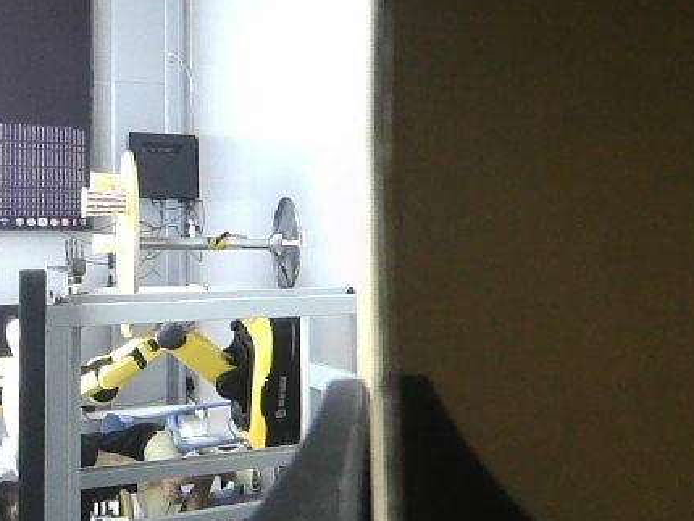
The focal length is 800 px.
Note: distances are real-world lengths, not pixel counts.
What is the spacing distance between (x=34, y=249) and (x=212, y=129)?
4.195 feet

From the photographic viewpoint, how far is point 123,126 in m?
5.07

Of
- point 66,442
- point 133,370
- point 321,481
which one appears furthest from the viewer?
point 133,370

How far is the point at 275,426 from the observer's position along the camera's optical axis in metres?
3.29

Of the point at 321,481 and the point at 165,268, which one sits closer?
the point at 321,481

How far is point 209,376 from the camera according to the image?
348.5cm

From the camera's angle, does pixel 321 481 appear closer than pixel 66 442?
Yes

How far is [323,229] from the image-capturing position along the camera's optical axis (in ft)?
10.19

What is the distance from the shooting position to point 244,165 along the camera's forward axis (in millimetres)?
4166

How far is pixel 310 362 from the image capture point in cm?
282.0

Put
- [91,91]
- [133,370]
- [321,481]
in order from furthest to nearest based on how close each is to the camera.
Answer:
[91,91] > [133,370] > [321,481]

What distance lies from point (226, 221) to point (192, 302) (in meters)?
2.83

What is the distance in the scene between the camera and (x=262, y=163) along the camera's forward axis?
389.5 cm

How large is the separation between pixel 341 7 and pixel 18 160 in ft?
9.01

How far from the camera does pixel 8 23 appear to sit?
486.6 cm

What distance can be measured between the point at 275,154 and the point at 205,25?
168.6 cm

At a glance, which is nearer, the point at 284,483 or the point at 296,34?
the point at 284,483

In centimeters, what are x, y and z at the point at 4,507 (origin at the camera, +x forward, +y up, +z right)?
(226.7, -67.4, -93.6)

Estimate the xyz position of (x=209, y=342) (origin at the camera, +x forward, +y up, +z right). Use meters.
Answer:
(3.467, -0.353, -0.591)

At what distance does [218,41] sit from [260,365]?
2265 mm

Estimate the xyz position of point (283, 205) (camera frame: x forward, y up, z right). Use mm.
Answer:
(3555, 246, -284)

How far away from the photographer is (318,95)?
317.0 cm

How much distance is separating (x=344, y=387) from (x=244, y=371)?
3417 mm
